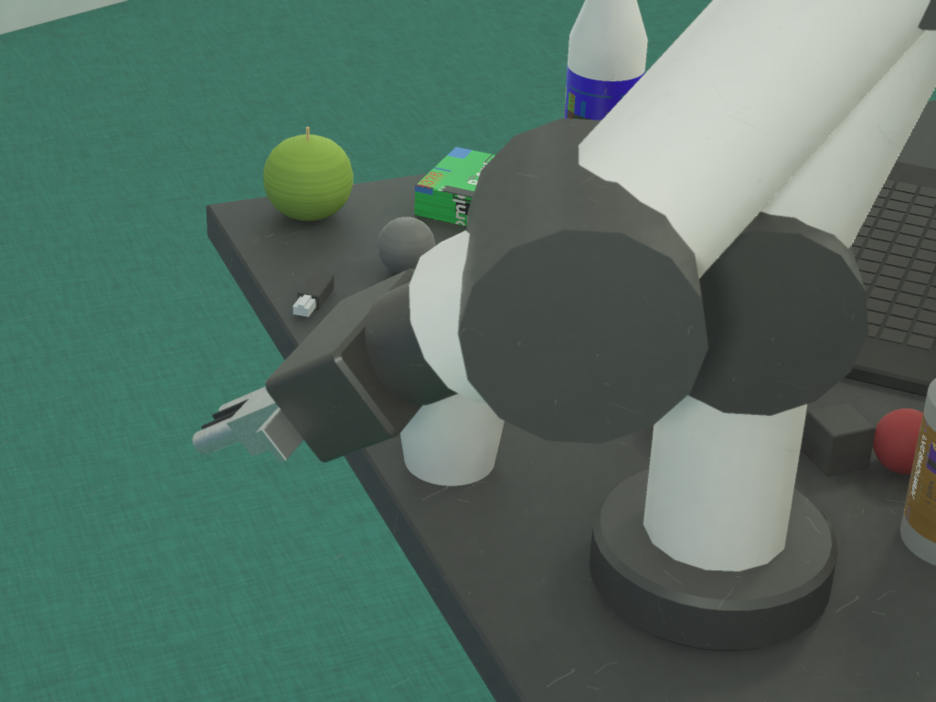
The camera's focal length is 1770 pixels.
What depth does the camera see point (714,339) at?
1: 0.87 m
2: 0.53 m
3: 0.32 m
1
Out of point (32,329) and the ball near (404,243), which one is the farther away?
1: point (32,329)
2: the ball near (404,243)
1
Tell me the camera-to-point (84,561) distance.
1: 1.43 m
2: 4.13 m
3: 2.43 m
3
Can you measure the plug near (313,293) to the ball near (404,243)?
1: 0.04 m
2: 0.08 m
2
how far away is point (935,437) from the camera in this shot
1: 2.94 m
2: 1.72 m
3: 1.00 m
3
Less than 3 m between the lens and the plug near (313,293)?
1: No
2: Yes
2
